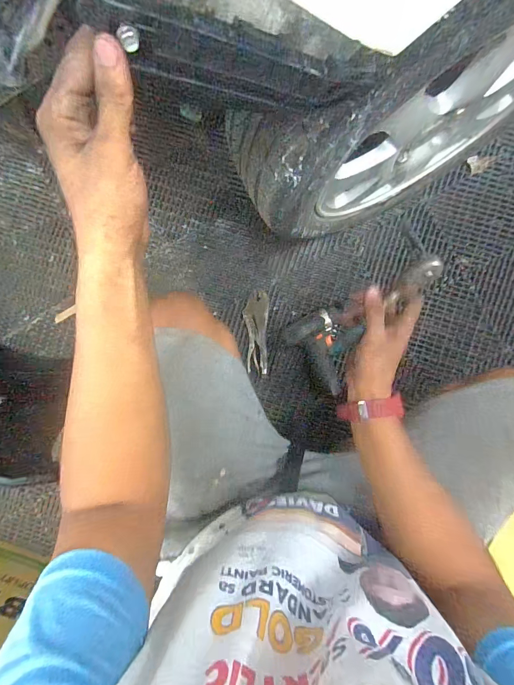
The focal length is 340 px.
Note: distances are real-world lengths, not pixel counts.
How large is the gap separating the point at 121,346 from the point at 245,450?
0.272 m

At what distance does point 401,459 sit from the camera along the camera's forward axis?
39.6 centimetres

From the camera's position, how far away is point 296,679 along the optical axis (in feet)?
0.744

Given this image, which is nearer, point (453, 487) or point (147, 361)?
point (147, 361)

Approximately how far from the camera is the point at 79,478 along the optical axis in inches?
11.52

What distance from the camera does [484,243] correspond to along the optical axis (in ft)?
2.592

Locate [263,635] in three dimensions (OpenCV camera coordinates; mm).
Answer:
(4, 210, 243)

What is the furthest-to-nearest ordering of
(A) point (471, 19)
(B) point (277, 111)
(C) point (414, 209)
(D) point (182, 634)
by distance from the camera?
(C) point (414, 209) → (B) point (277, 111) → (A) point (471, 19) → (D) point (182, 634)

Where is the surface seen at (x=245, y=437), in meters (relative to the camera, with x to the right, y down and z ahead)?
(-0.016, 0.137, 0.488)

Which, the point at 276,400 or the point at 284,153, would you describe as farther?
the point at 276,400

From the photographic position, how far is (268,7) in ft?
0.716

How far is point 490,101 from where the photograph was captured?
20.78 inches

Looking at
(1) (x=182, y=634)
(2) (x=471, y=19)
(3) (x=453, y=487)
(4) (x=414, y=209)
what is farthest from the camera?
(4) (x=414, y=209)

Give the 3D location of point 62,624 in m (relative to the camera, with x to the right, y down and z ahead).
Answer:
(-0.122, 0.177, 0.213)

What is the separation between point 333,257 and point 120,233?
2.174 feet

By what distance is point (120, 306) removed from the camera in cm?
27.2

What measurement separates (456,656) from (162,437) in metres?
0.278

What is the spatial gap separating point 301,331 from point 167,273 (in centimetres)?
36.5

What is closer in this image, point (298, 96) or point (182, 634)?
point (182, 634)

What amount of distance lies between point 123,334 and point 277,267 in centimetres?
60.4

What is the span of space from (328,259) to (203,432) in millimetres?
549

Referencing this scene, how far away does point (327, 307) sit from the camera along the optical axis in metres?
0.832

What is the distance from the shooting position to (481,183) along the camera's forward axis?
2.579 ft
